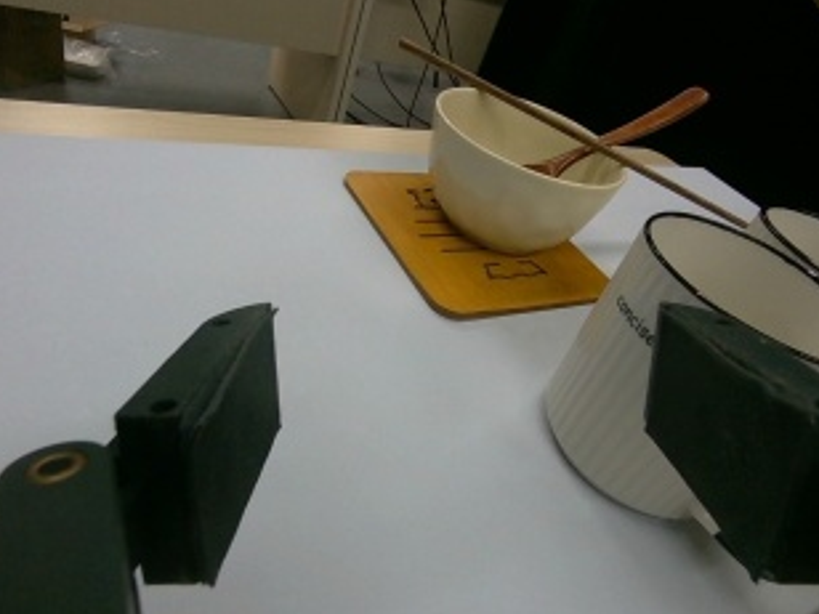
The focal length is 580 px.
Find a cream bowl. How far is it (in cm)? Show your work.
Position in the image: (517, 208)
Opposite edges: (432, 139), (583, 222)
Apparent size = √((583 - 432)² + (222 - 139)²) = 172 px
Real size ≈ 9.7 cm
Distance = focal length × real size / apparent size = 580 × 9.7 / 172 = 32.7 cm
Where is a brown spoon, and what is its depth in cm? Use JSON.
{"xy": [692, 97], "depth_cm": 37.1}
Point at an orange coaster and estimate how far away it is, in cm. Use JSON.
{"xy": [477, 283], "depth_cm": 31.9}
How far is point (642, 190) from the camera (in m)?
0.535
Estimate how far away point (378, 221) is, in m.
0.336
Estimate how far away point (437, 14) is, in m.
1.630
